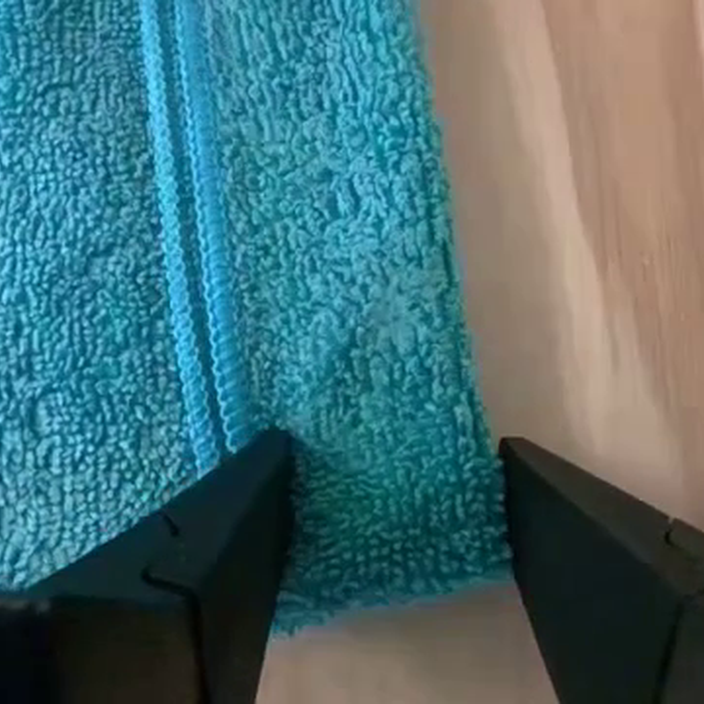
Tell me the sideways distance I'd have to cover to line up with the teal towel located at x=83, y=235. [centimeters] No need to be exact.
left: 6 centimeters
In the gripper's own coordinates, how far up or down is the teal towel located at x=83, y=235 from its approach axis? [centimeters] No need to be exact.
up: 4 centimeters
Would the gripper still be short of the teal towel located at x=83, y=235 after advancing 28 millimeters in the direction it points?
nope
